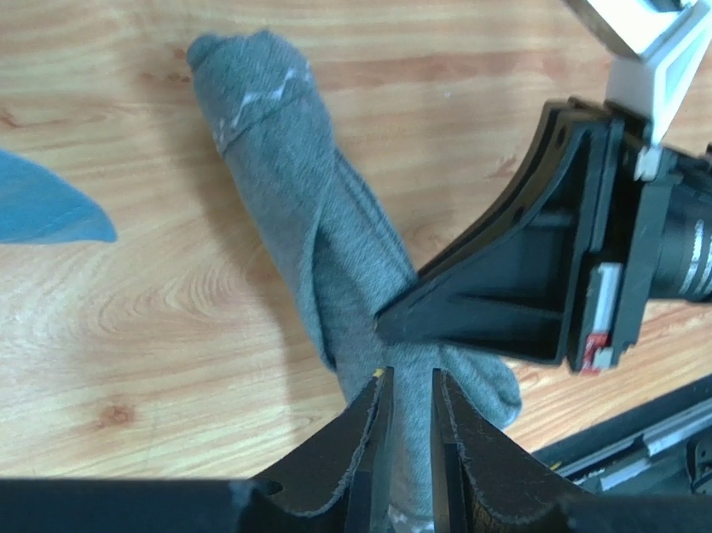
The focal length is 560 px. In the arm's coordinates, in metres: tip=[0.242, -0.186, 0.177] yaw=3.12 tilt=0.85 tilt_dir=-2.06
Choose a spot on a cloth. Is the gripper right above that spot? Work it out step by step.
Cloth: pixel (329, 237)
Going straight down, the gripper lands at: (303, 324)
Gap right in the image ≈ 0.009 m
Gap up in the image ≈ 0.038 m
Image right, in the arm's axes = (cos(yaw), sin(yaw)) = (cos(3.12), sin(3.12)) = (-1.000, 0.022)
Image up, in the arm's axes = (-sin(yaw), cos(yaw)) = (-0.022, -1.000)
Move = gap right × image right + gap up × image up = 0.009 × (-1.000, 0.022) + 0.038 × (-0.022, -1.000) = (-0.010, -0.038) m
New position = tip + move = (0.242, -0.186) + (-0.010, -0.038) = (0.232, -0.224) m
Length of the move = √((-0.010)² + (-0.038)²) = 0.039 m
Lined up (within 0.02 m)? 0.039 ≥ 0.02, so no
